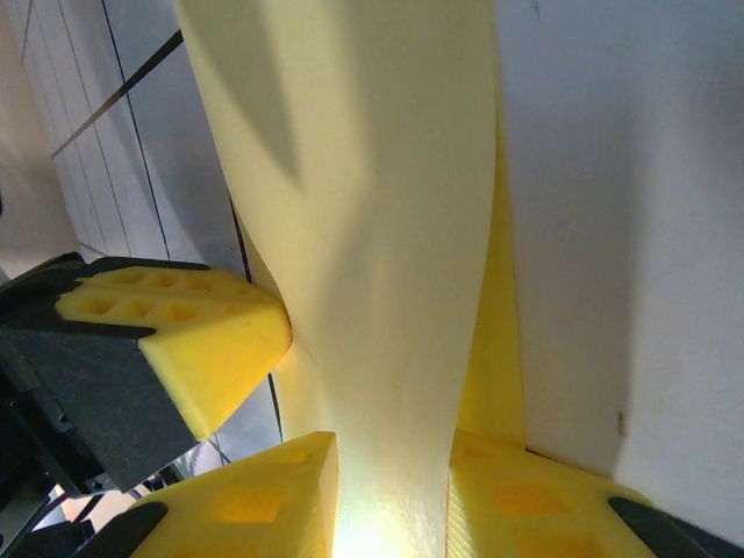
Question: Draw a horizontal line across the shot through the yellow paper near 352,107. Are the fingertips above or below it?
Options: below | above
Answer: below

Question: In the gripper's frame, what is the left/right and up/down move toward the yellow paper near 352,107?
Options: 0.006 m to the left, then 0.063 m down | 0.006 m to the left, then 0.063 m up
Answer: 0.006 m to the left, then 0.063 m up

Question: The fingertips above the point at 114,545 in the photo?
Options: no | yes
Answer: yes

